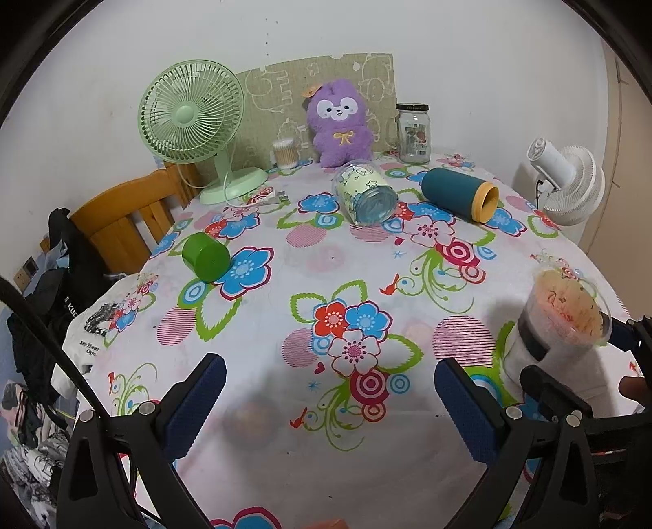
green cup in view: Yes.
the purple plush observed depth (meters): 0.466
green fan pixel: 192,122
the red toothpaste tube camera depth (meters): Not in view.
